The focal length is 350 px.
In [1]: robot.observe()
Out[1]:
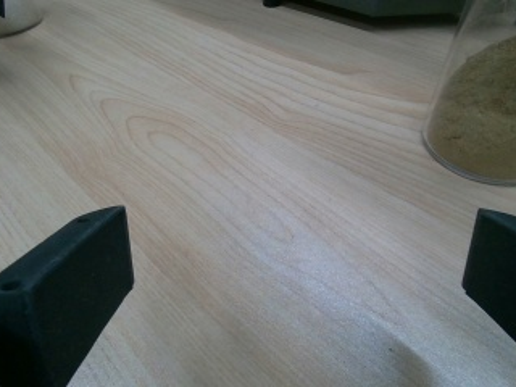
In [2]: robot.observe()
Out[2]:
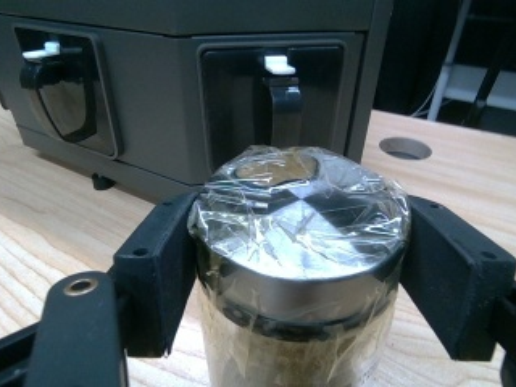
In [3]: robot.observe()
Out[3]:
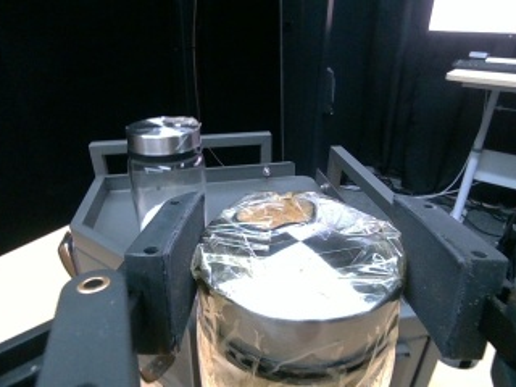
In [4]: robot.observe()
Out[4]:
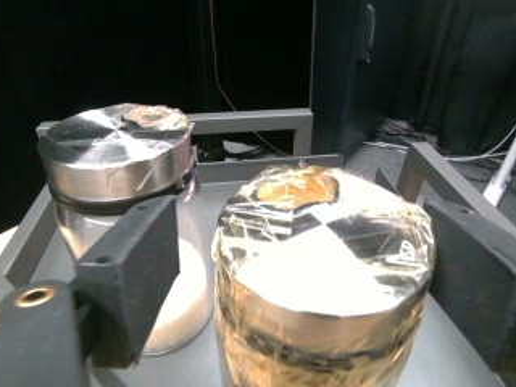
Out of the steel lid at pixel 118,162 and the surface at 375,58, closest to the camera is the steel lid at pixel 118,162.
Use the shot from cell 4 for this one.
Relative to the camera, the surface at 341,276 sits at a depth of 2.7 inches.
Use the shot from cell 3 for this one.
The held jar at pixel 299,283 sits 2.8 inches from the camera.
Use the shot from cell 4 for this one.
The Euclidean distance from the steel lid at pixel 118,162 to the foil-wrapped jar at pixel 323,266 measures 3.3 inches.
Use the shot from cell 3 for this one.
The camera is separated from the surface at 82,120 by 45.4 inches.
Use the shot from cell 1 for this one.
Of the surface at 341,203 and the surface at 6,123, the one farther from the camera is the surface at 6,123.
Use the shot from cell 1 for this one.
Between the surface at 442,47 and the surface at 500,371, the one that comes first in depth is the surface at 500,371.
